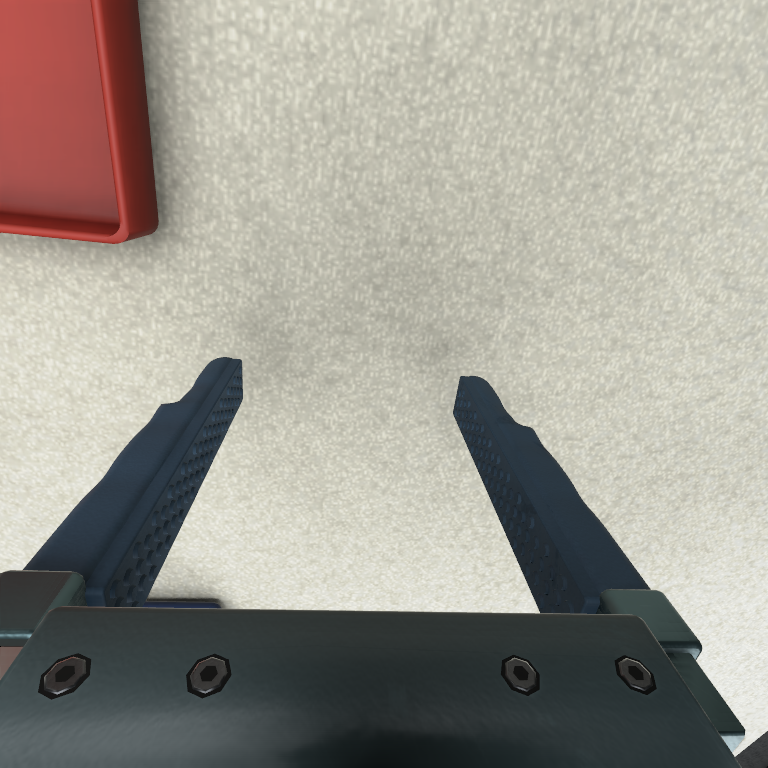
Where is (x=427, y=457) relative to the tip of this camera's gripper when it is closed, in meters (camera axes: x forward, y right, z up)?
(0.054, 0.034, -0.036)

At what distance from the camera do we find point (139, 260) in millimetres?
172

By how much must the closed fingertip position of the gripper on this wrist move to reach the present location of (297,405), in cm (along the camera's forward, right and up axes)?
(3.7, -2.8, -0.9)

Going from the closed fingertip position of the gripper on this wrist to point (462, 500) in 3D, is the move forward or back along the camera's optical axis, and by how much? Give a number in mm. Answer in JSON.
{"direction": "forward", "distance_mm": 68}

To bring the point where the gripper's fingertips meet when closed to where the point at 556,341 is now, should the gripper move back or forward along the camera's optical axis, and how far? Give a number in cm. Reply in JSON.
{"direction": "forward", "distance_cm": 3.3}

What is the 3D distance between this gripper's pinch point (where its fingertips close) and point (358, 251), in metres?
0.055

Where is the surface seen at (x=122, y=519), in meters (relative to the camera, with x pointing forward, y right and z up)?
(0.082, -0.049, -0.025)

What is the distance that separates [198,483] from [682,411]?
0.743 feet

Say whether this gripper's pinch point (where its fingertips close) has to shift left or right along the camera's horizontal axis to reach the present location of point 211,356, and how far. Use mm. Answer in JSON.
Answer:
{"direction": "left", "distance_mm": 63}

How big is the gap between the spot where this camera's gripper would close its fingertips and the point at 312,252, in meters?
0.057

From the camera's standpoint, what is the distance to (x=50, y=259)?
170 mm

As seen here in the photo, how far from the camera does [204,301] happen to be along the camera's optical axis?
0.594 feet

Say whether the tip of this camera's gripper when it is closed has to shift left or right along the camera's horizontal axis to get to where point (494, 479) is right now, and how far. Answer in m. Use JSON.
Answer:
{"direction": "right", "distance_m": 0.044}

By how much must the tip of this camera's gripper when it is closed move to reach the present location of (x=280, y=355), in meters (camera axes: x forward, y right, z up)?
(0.026, -0.033, 0.014)

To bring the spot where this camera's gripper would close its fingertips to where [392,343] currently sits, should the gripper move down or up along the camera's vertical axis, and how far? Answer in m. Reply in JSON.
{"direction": "up", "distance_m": 0.019}

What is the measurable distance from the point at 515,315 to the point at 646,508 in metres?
0.146

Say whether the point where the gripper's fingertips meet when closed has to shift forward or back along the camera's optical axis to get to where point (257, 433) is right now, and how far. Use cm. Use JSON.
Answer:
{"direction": "forward", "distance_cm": 4.1}

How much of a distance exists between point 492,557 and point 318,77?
247mm

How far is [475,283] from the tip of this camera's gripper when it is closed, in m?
0.070

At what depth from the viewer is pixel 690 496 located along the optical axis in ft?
0.809
